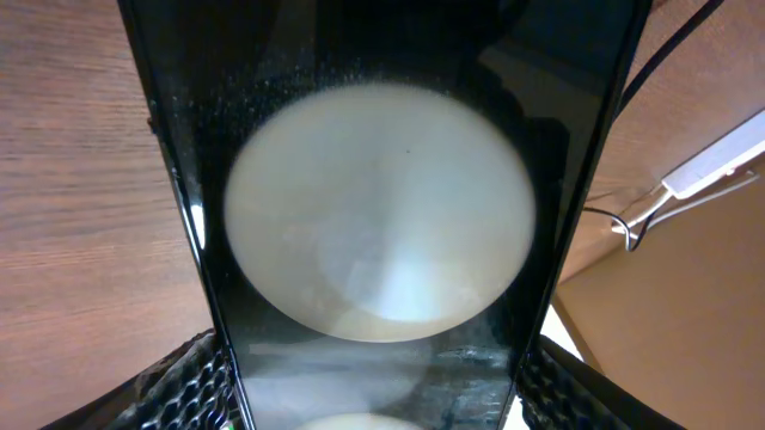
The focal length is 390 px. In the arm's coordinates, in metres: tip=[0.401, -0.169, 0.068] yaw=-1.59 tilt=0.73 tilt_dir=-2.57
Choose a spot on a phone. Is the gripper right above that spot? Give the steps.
Phone: at (380, 129)
Going straight down, the gripper lands at: (379, 352)
Offset right in the image ≈ 0.011 m
Offset up in the image ≈ 0.051 m
Image right, in the arm's axes = (cos(yaw), sin(yaw)) = (cos(-1.59), sin(-1.59)) = (-0.019, -1.000)
Image up, in the arm's axes = (-sin(yaw), cos(yaw)) = (1.000, -0.019)
Move = offset right × image right + offset up × image up = 0.011 × (-0.019, -1.000) + 0.051 × (1.000, -0.019) = (0.051, -0.012) m
Goal = tip + move = (0.401, -0.169) + (0.051, -0.012) = (0.452, -0.181) m
Length of the move = √(0.051² + (-0.012)²) = 0.052 m
Lined up (within 0.02 m)? 0.052 ≥ 0.02, so no
